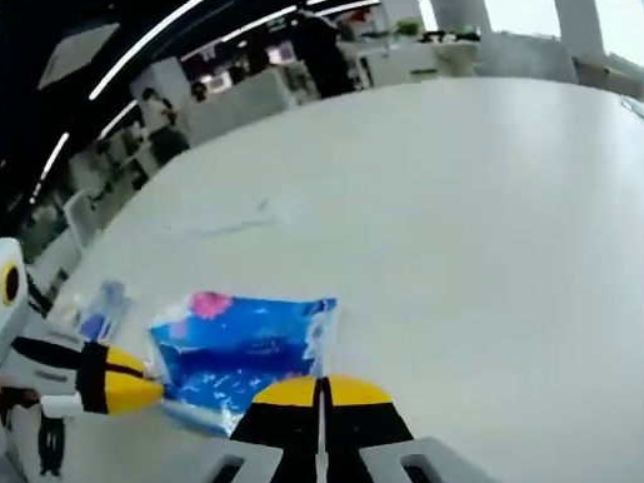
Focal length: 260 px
The range offset of the spot at pixel column 129, row 277 beyond the spot at pixel column 482, row 422 is 246 millimeters.
The range offset of the spot at pixel column 475, row 66 beyond the table located at column 502, row 214 is 1486 millimeters.
The range offset of the spot at pixel column 322, row 150 beyond the spot at pixel column 221, row 381 is 264 millimeters.
Measured in 3D, the distance from the spot at pixel column 322, row 150 to the table located at column 502, row 214 is 297 millimeters.
The depth of the spot at pixel column 334, row 135 is 452 millimeters.
The spot at pixel column 428, row 110 sits 433 millimeters from the camera.
In the real scene, the spot at pixel column 428, row 110 and the spot at pixel column 129, row 277 are separated by 603 millimeters, point to point.
